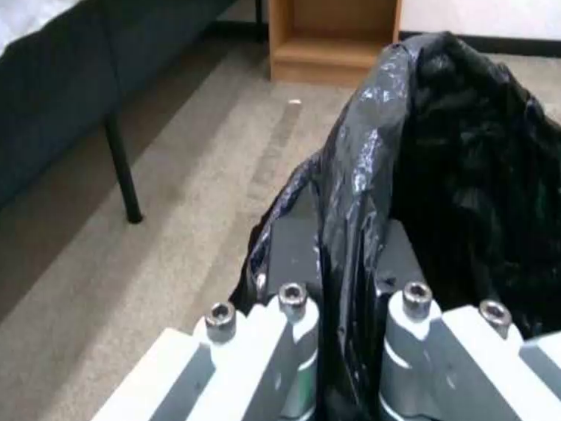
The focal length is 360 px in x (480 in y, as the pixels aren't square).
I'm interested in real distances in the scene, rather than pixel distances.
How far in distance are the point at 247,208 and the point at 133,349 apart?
303mm

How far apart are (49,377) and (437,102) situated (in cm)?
56.6

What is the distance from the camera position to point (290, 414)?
0.294 feet

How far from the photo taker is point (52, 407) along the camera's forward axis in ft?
1.588

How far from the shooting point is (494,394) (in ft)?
0.203

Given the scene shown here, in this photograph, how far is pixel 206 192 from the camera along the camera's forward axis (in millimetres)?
792

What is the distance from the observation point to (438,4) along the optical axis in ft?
4.318

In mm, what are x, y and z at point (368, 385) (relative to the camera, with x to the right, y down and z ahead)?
(24, 35, 95)

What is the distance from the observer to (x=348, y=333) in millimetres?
95

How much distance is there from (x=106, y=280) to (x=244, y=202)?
0.281 m

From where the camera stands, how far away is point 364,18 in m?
1.320

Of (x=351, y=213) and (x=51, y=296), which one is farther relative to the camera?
(x=51, y=296)

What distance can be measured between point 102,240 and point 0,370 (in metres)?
0.224

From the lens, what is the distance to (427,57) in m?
0.148

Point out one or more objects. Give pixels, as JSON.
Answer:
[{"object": "black film", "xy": [357, 243]}]

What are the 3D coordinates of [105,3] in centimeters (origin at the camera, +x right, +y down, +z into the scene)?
(-26.6, -23.7, 56.1)

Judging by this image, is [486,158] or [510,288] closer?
[486,158]

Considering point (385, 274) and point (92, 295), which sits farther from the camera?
point (92, 295)
